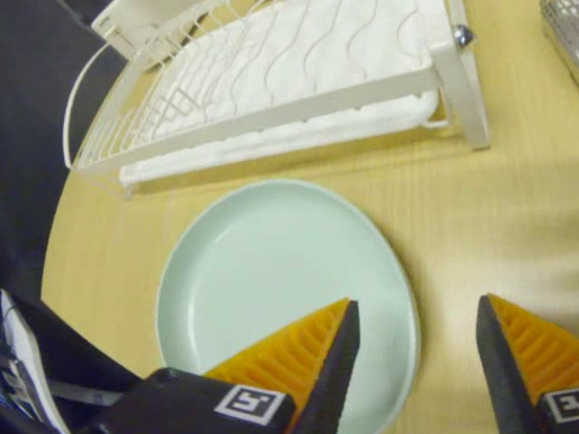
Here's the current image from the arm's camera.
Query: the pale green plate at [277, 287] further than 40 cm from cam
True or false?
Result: false
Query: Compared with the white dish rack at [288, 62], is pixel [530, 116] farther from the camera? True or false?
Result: false
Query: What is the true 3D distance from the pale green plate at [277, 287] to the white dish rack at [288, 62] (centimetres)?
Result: 23.3 cm
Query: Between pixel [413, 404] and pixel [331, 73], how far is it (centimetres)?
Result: 27.6 cm
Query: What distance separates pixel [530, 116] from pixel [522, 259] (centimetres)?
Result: 10.2 cm
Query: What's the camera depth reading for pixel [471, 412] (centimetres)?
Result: 14.0 cm
